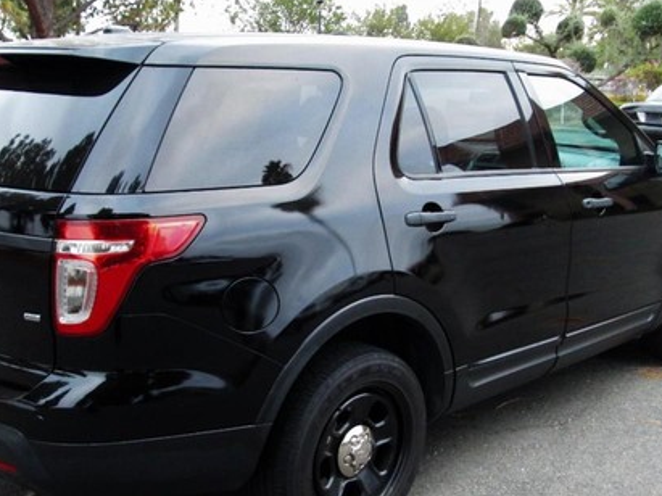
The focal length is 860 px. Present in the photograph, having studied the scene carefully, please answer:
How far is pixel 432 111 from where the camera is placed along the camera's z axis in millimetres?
3392

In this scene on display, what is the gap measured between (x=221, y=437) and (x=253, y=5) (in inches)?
1799

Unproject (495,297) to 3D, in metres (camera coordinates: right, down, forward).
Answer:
(0.67, 0.20, 3.53)

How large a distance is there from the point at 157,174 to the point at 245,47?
0.60m

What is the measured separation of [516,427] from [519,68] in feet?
5.56

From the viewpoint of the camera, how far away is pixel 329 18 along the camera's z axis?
44.8 metres

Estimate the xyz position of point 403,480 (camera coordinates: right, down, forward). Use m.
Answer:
(0.28, 0.89, 3.28)

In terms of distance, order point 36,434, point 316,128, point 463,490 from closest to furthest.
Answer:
point 36,434 → point 316,128 → point 463,490

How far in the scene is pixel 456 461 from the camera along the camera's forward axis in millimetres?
3809

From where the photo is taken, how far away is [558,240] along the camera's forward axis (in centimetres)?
385

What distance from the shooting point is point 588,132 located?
14.3ft

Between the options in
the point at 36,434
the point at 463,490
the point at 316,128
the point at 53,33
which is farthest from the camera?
the point at 53,33

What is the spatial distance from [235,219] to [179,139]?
0.97ft

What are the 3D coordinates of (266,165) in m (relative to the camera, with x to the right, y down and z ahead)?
(-0.21, -0.27, 2.79)

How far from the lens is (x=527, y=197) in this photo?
3.69m

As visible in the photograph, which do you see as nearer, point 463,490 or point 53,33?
point 463,490

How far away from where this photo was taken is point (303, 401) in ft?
9.30

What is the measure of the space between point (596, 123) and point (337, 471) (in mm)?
2361

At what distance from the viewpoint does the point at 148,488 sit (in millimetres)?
2613

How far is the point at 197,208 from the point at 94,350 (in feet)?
1.68

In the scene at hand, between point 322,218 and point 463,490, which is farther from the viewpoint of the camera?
point 463,490

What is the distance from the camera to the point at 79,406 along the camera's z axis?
7.98 feet
